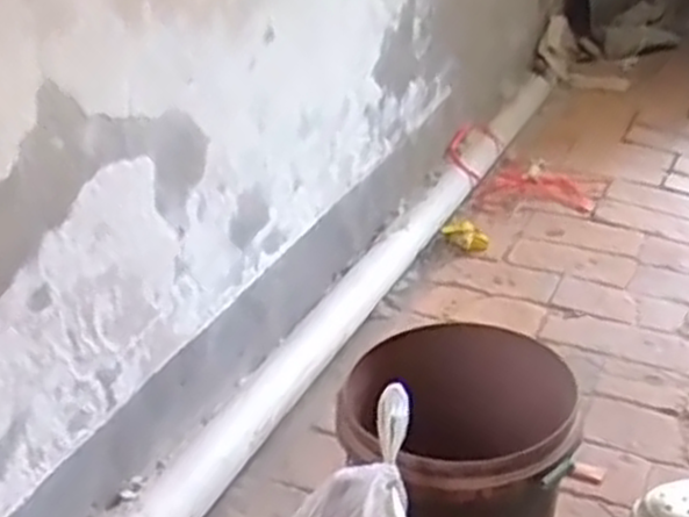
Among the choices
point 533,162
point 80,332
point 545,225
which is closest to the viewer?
point 80,332

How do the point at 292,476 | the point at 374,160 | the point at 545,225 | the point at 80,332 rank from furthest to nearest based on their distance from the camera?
the point at 545,225, the point at 374,160, the point at 292,476, the point at 80,332

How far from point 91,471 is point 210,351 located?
9.25 inches

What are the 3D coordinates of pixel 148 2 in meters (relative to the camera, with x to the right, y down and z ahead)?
(-0.195, -0.257, 1.007)

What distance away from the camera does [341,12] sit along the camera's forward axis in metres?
1.36

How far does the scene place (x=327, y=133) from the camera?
140.8 cm

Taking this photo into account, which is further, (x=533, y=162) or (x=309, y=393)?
(x=533, y=162)

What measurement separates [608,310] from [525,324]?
0.16 metres

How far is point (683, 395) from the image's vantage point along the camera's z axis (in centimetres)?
139.8

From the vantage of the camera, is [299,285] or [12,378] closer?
[12,378]

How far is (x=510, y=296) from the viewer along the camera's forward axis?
1.64m

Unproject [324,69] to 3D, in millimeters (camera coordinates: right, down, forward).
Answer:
(-25, -266, 1365)

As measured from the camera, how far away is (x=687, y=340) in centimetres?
154.1

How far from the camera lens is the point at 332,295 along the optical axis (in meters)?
1.54

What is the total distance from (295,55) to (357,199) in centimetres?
37.6

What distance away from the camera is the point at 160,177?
1.09 meters

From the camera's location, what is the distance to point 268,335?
137.5 centimetres

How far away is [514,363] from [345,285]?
1.701 feet

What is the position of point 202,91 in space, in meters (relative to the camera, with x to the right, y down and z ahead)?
(-0.159, -0.189, 1.119)

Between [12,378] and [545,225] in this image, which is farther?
[545,225]

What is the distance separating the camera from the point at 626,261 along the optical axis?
5.760 feet

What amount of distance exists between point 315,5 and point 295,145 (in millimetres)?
189

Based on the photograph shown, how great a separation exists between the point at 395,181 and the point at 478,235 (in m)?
0.20
